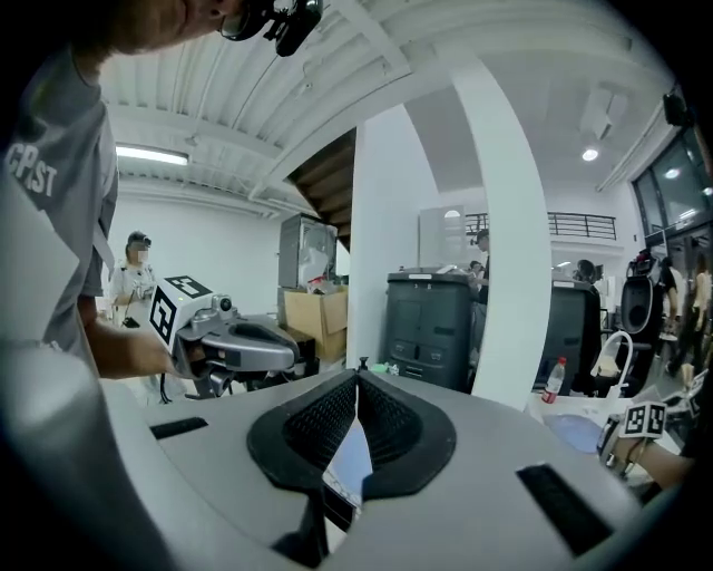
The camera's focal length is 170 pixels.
Tell me the distance from the viewpoint to the spot at (x=271, y=207). Reply in plain English.
That's 2.72 m.
is the spot at (x=214, y=380) further away than 0.09 m from cam
Answer yes or no.
Yes.
How much more remote from the camera is the spot at (x=458, y=192) than the spot at (x=270, y=145)? Reply in plain English.
1.87 m more distance.
Please report how much more distance separates the camera from the spot at (x=418, y=247) than from the spot at (x=301, y=348). Reply in plain English.
0.97 m more distance.
